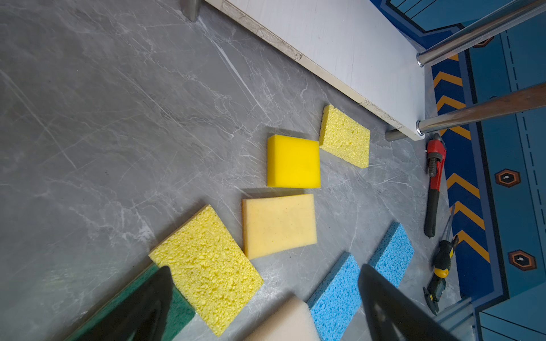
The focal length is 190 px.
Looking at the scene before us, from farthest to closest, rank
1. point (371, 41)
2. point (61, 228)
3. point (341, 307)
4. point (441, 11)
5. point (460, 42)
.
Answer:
point (441, 11), point (460, 42), point (371, 41), point (341, 307), point (61, 228)

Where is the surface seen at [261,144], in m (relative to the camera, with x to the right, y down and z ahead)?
(-0.008, -0.033, 0.289)

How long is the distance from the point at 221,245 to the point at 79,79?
0.732 feet

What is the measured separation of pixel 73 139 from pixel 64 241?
0.091m

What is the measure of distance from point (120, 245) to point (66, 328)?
7.2cm

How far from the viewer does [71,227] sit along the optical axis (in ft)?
0.593

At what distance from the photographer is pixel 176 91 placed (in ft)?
0.786

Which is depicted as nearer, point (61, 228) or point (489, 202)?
point (61, 228)

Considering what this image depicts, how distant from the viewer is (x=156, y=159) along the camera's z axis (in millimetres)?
220

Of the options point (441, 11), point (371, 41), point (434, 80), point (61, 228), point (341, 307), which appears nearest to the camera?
point (61, 228)

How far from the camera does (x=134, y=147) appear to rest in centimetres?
21.2

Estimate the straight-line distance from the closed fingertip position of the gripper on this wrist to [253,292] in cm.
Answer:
17.2

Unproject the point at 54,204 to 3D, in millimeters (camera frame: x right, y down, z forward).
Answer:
(-197, 32, 177)

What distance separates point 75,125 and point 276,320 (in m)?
0.311

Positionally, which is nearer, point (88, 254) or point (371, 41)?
point (88, 254)

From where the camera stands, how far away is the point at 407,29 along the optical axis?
0.587 metres

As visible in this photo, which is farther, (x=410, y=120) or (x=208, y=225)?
(x=410, y=120)

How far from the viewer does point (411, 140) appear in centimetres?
49.7

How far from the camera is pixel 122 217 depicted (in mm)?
199

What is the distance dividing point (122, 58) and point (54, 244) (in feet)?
0.623

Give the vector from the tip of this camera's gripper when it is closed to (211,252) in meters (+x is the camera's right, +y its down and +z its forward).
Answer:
(-0.064, 0.041, 0.124)

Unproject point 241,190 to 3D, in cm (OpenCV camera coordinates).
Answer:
(-3.6, 2.9, 26.4)

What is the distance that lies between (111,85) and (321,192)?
1.038 feet

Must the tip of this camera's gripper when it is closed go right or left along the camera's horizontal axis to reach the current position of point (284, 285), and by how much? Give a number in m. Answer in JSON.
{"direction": "right", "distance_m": 0.026}

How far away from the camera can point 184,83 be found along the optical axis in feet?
0.805

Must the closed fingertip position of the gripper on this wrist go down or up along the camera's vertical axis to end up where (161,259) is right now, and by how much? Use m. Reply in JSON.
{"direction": "down", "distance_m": 0.039}

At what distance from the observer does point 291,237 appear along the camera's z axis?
0.268 metres
